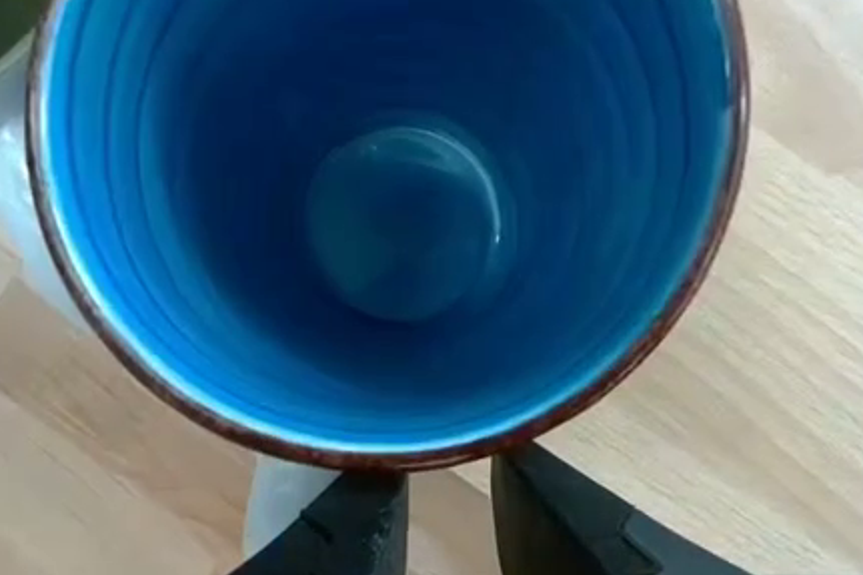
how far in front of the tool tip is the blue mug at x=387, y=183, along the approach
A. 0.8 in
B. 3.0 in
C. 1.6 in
B. 3.0 in
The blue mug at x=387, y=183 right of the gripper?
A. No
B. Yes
A. No
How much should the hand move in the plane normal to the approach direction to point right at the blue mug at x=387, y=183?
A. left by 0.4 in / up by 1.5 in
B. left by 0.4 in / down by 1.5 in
A. left by 0.4 in / up by 1.5 in
